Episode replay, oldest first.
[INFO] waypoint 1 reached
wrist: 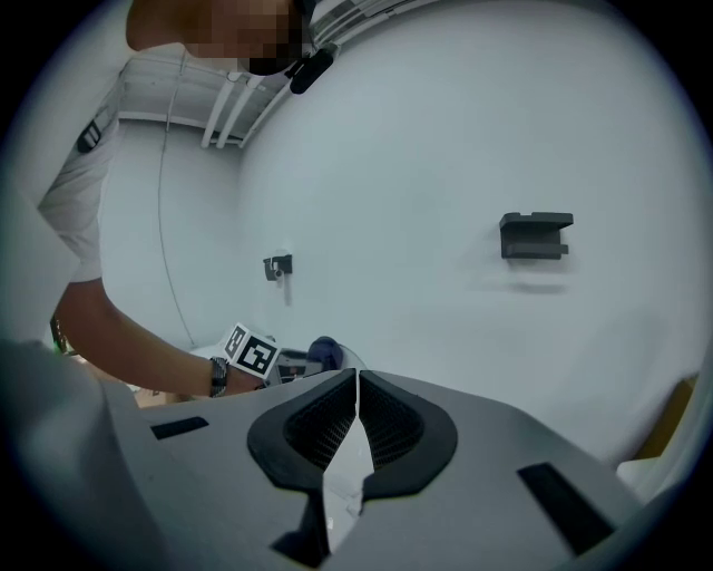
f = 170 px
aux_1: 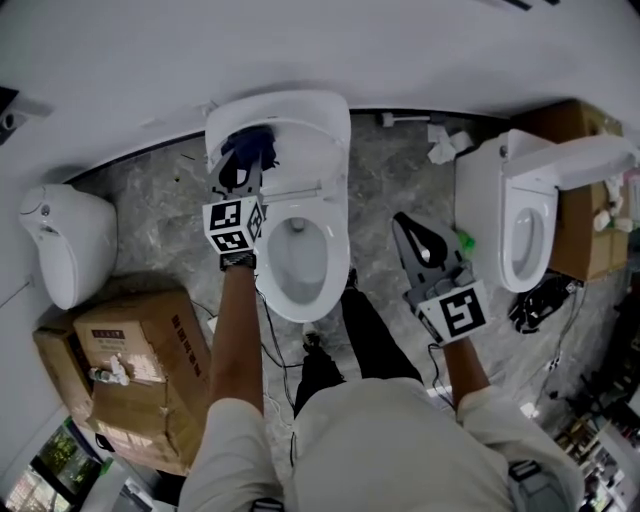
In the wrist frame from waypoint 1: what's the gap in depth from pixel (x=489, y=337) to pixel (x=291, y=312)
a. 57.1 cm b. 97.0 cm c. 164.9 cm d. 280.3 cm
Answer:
a. 57.1 cm
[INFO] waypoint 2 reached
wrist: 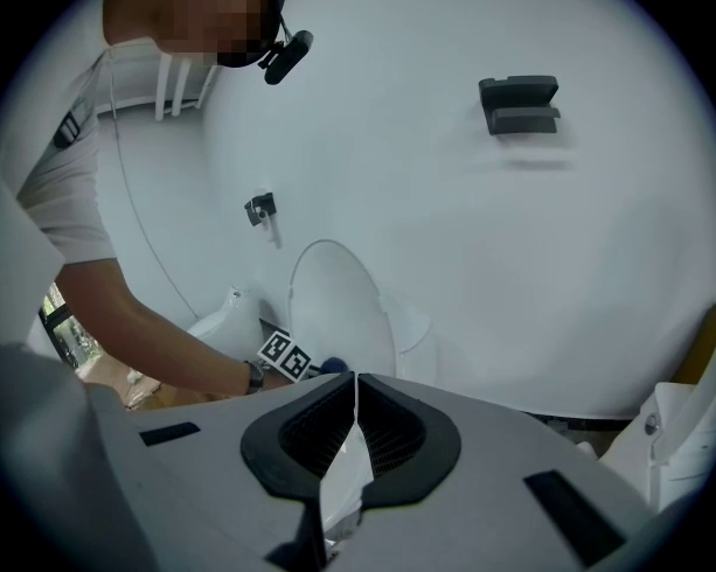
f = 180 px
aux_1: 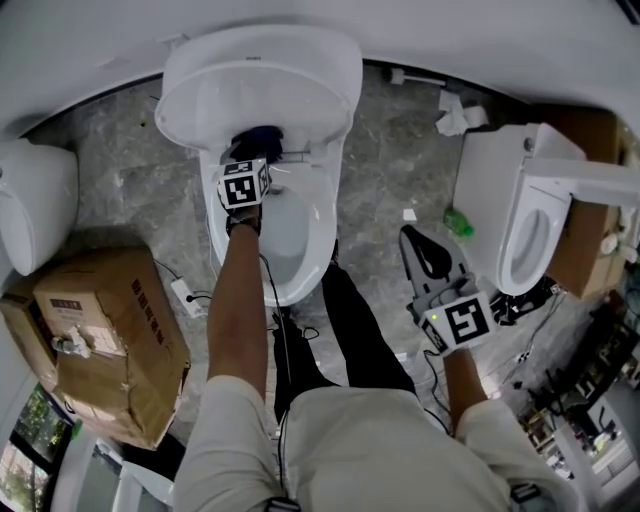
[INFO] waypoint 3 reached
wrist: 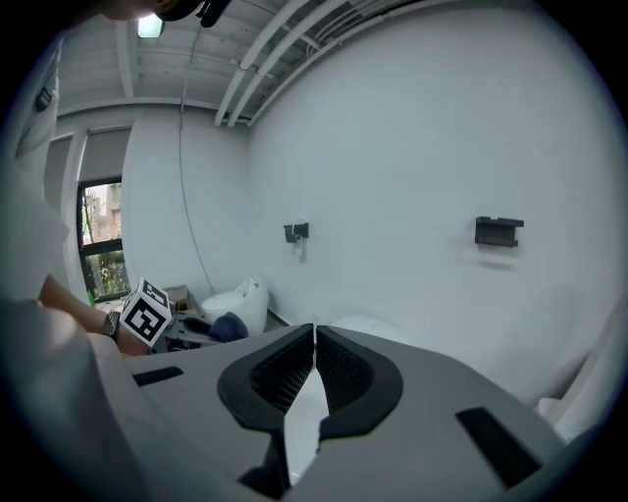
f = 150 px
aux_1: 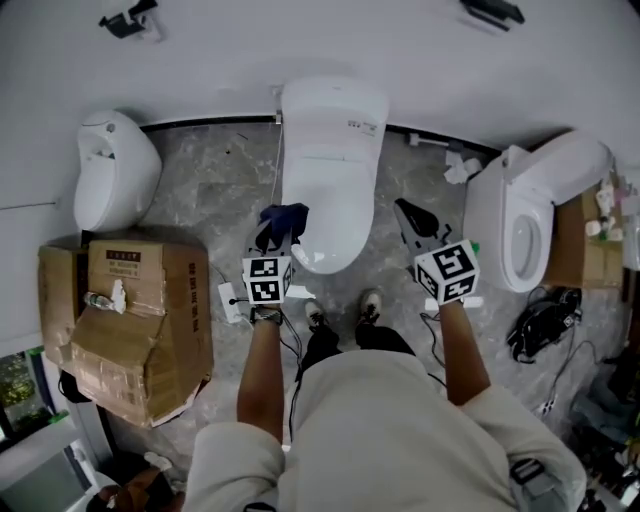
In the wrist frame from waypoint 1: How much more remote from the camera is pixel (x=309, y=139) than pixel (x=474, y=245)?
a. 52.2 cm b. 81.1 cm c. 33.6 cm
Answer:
c. 33.6 cm
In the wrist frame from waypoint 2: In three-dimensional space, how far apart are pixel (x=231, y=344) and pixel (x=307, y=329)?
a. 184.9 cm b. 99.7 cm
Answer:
b. 99.7 cm
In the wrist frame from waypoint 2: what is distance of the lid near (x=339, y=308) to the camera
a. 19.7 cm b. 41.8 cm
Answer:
b. 41.8 cm
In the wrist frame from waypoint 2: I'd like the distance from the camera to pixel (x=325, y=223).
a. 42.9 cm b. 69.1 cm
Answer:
b. 69.1 cm
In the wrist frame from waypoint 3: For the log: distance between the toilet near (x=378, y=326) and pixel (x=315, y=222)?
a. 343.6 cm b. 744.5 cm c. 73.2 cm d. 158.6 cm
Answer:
c. 73.2 cm
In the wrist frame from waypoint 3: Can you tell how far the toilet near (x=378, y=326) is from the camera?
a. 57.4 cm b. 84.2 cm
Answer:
a. 57.4 cm
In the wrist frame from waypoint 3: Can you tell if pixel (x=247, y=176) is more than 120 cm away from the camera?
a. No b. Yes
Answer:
b. Yes
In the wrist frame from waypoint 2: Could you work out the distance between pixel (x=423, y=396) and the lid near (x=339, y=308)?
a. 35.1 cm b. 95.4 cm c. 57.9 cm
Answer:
a. 35.1 cm
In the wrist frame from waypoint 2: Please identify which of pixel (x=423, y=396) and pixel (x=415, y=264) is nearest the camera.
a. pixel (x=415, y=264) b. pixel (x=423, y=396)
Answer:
b. pixel (x=423, y=396)
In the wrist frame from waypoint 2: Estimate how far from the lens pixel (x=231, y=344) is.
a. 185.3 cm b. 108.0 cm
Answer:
b. 108.0 cm
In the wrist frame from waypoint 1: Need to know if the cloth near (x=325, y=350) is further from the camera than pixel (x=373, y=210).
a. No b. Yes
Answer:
a. No
